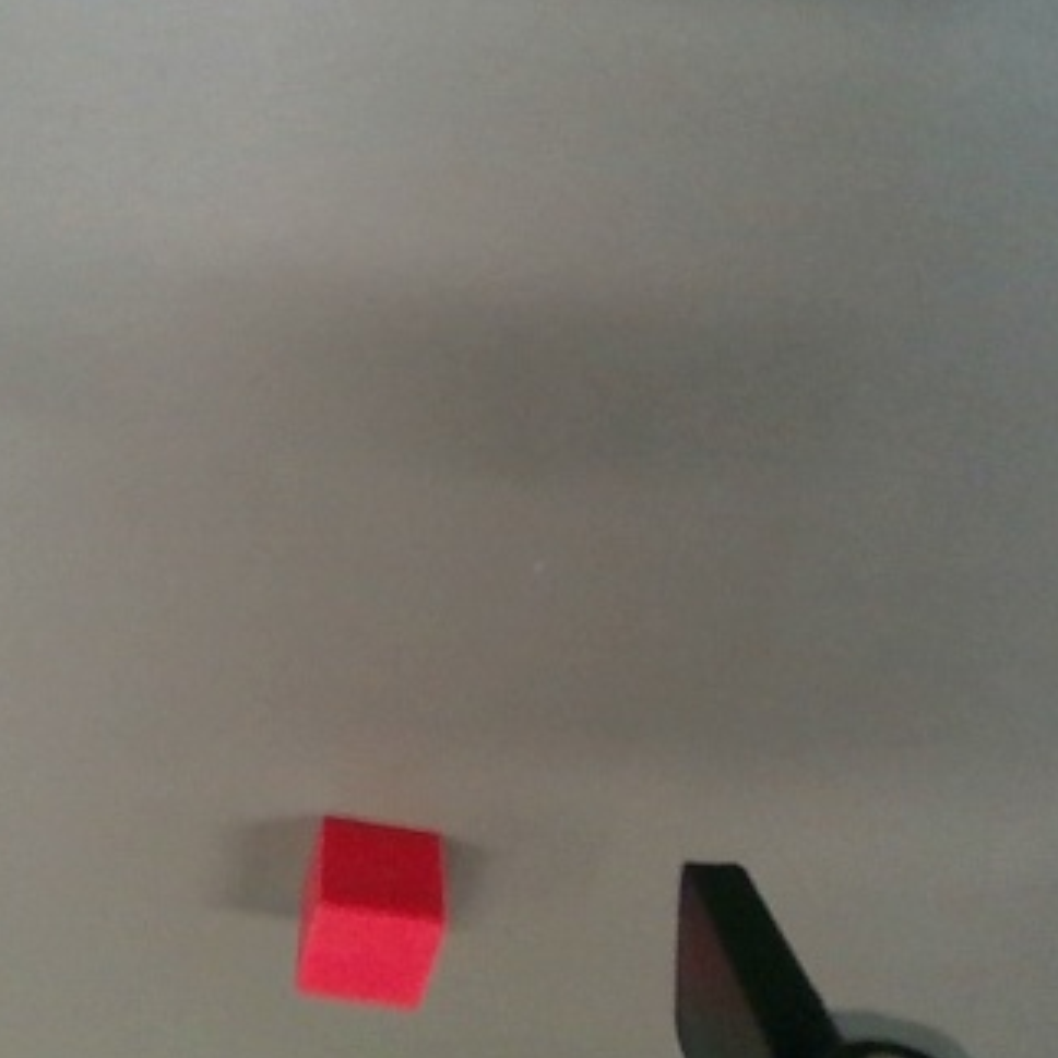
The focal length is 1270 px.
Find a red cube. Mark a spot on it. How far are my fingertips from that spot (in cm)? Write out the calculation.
Where the fingertips would meet: pixel (307, 942), depth ~ 16.4 cm
Red cube: pixel (371, 892), depth ~ 35.0 cm
Ahead = object depth - fingertip depth = 35.0 - 16.4 = 18.6 cm
Right of the fingertips ~ 0.6 cm
Down from the fingertips ~ 5.6 cm
Distance = sqrt(ahead**2 + right**2 + down**2) = sqrt(18.6**2 + 0.6**2 + 5.6**2) = 19.4 cm
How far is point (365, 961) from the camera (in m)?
0.352
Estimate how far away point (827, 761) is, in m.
0.355
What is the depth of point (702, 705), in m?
0.346
